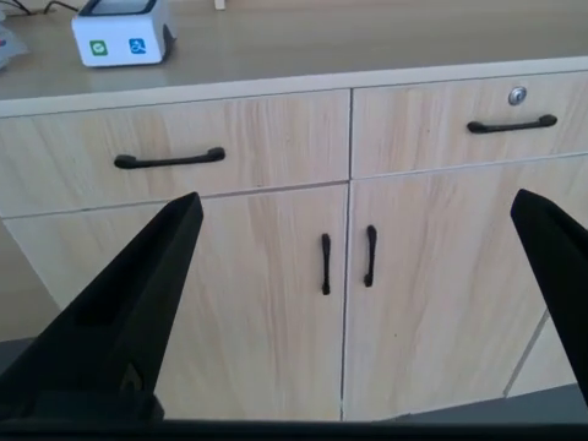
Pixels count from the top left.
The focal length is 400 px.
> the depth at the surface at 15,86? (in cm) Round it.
49 centimeters
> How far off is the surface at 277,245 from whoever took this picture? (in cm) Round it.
64 centimeters
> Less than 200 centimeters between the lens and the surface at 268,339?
yes
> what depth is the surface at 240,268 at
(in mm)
662 millimeters
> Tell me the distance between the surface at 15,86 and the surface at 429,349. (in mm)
887 millimeters
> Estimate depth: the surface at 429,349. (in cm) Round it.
91 centimeters
